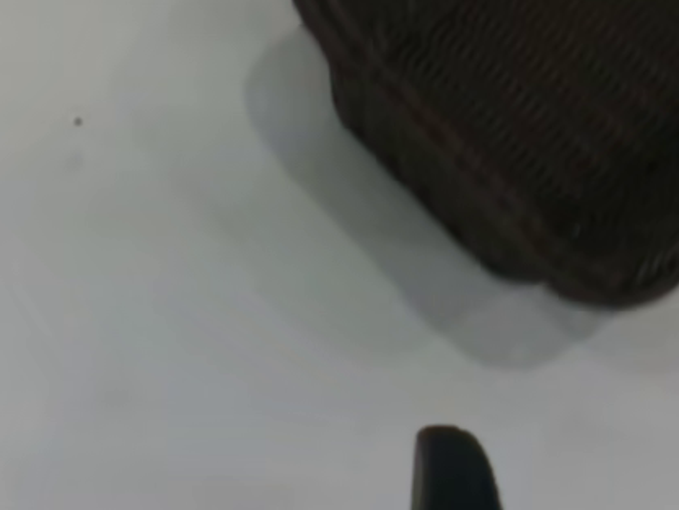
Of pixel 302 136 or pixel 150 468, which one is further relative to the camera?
pixel 302 136

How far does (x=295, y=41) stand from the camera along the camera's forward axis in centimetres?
50.5

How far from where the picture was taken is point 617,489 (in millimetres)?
445

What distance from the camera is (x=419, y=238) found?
1.557ft

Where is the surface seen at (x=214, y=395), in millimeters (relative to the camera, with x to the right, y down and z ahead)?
(-55, 62, 434)

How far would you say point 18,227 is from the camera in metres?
0.45

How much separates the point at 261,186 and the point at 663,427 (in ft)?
0.70

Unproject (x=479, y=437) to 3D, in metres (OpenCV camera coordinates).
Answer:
(0.062, 0.081, 0.444)

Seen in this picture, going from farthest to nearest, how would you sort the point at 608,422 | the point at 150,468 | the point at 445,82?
the point at 445,82 → the point at 608,422 → the point at 150,468

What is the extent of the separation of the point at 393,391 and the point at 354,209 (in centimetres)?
9.0

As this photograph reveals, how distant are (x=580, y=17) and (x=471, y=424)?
0.22 m

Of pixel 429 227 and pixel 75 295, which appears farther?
pixel 429 227

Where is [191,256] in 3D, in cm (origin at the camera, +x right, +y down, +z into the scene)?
(-6.8, 0.1, 45.6)

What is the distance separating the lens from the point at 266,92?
0.49 meters

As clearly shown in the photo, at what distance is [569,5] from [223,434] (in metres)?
0.28

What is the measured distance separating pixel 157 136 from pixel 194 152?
0.78 inches

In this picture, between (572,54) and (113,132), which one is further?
(572,54)

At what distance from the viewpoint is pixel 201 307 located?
1.470 ft

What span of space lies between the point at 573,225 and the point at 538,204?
0.02 m

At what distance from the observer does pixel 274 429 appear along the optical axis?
0.43 meters

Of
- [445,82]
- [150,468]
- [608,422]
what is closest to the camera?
[150,468]

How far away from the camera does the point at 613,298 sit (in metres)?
0.37

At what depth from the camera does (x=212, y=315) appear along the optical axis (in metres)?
0.45
